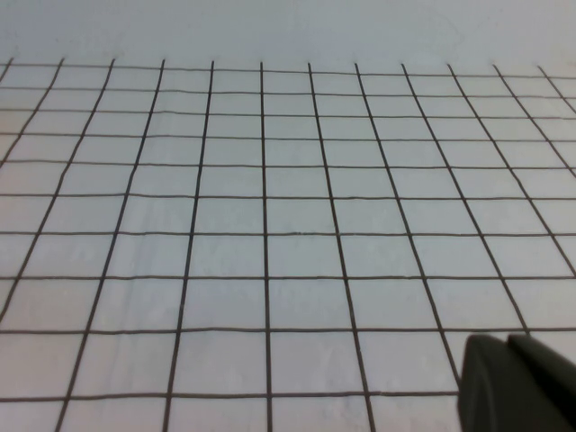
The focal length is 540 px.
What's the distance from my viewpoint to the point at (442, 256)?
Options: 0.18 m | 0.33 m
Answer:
0.33 m
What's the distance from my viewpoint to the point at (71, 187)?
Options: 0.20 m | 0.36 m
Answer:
0.36 m
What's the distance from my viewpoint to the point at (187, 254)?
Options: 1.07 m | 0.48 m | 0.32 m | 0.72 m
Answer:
0.32 m
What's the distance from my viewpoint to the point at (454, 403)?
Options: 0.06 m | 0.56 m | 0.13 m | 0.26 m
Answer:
0.26 m
